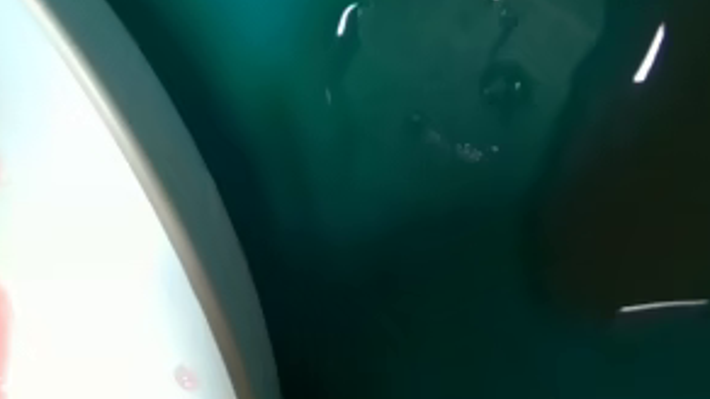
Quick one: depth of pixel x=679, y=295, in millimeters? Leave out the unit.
78

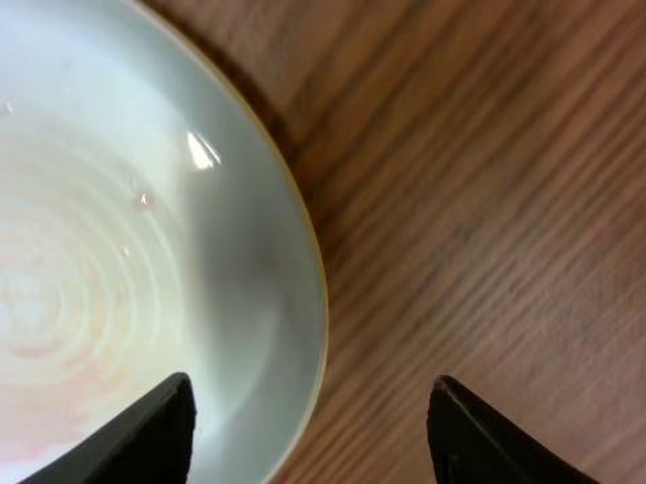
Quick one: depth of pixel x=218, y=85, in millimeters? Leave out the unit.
105

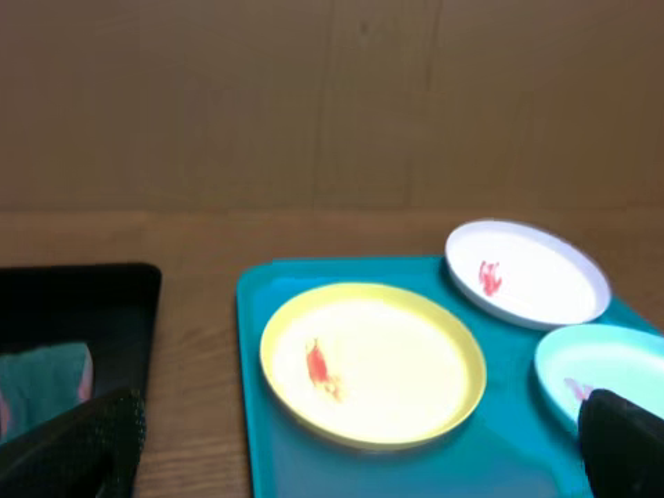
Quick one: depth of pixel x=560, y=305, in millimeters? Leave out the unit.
474

